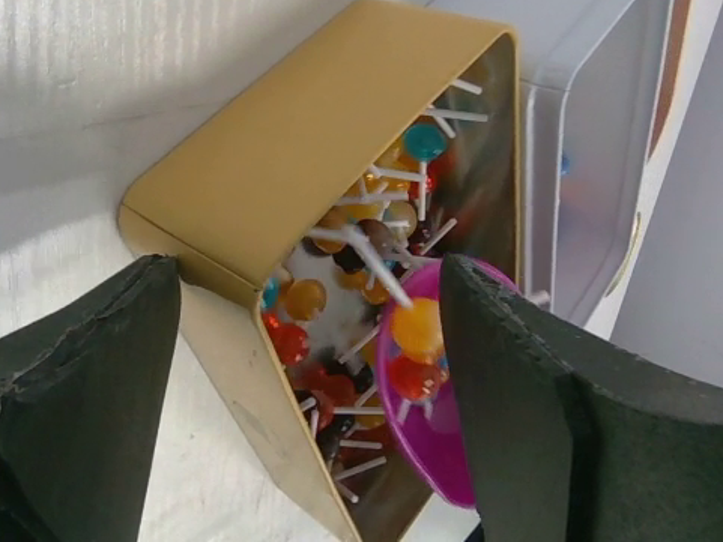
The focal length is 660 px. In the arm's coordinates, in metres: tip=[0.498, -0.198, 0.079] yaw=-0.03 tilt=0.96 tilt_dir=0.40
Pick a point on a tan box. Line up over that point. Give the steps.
Tan box: pixel (223, 204)
Spot straight below the gripper: (166, 201)
Offset right in the picture ≈ -0.005 m (measured in the arm's xy plane; from this camera angle, the point appears right of the landing spot)
Offset up in the picture ≈ 0.012 m
Picture right, in the arm's axes = (cos(yaw), sin(yaw)) = (cos(-0.03), sin(-0.03)) = (1.000, -0.030)
Picture up, in the arm's axes = (-sin(yaw), cos(yaw)) = (0.030, 1.000)
Move = offset right · picture right + offset up · picture up = -0.005 · (1.000, -0.030) + 0.012 · (0.030, 1.000) = (-0.005, 0.012) m
New position = tip + move = (0.498, -0.198) + (-0.005, 0.012) = (0.493, -0.186) m
Distance to move = √((-0.005)² + 0.012²) = 0.013 m
Lined up to begin with (within 0.02 m)? 0.013 < 0.02, so yes
